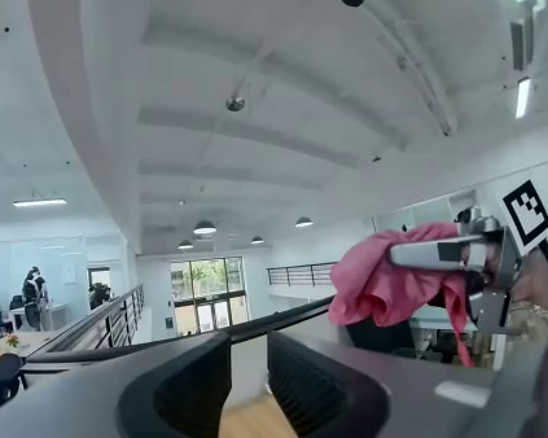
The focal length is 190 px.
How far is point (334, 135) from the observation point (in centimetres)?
424.9

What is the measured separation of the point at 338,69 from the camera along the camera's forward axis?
242.6 centimetres

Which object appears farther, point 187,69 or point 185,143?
point 185,143

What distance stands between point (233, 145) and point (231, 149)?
151 millimetres

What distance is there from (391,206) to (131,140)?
248.97 inches

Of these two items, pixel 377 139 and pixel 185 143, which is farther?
pixel 377 139

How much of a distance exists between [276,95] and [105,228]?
4.983 m

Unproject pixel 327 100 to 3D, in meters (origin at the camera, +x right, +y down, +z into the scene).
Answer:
(0.834, -1.823, 2.792)

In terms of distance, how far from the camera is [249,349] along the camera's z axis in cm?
61.4

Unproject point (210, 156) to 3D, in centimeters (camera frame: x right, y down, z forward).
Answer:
(-135.3, -139.1, 404.7)

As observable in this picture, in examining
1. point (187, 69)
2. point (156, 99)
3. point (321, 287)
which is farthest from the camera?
point (321, 287)

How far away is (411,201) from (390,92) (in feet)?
9.927

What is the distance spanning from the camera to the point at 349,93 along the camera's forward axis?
2.932 meters

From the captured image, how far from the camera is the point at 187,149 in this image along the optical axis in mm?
3624

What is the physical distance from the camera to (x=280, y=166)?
513.0 centimetres

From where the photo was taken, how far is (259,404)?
512 mm

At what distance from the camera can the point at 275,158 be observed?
4.703 metres

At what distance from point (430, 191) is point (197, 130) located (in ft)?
18.101

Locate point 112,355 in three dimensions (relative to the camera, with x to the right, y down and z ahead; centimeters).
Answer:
(-51.5, 43.4, 41.0)

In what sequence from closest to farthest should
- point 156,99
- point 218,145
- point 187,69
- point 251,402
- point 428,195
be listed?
1. point 251,402
2. point 187,69
3. point 156,99
4. point 218,145
5. point 428,195

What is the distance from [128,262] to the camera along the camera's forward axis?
162.08 inches

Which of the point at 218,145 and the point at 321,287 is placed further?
the point at 321,287

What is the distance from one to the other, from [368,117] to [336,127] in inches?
27.26
